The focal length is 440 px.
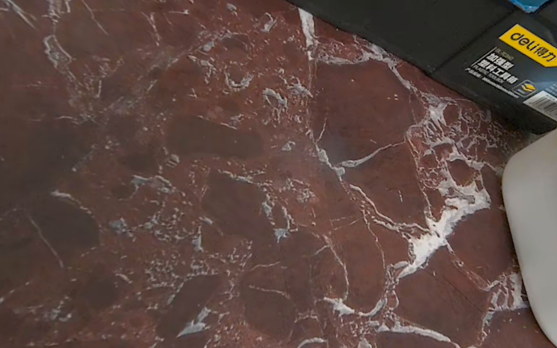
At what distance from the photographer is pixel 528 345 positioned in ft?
0.972

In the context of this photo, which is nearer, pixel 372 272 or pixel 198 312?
pixel 198 312

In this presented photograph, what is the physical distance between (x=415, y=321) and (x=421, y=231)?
0.173 feet

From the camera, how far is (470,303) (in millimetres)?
286

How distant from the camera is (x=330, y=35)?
31.0cm

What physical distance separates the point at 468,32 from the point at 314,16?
0.355 feet

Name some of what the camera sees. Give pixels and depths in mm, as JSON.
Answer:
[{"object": "white storage box", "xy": [550, 259], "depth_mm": 283}]

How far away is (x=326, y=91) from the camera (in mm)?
292

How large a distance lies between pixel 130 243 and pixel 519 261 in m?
0.258

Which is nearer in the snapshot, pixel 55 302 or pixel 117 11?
pixel 55 302

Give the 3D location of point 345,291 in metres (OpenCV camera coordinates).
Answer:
(0.039, 0.060, 0.252)

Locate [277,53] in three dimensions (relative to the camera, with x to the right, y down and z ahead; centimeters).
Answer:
(0.0, -7.5, 28.5)

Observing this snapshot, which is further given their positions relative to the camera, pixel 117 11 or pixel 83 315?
pixel 117 11

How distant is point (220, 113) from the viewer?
0.836 ft

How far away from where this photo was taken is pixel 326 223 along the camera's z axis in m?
0.260

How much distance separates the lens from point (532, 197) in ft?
0.951

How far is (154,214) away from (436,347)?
17.7 centimetres

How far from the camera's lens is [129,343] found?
0.204 m
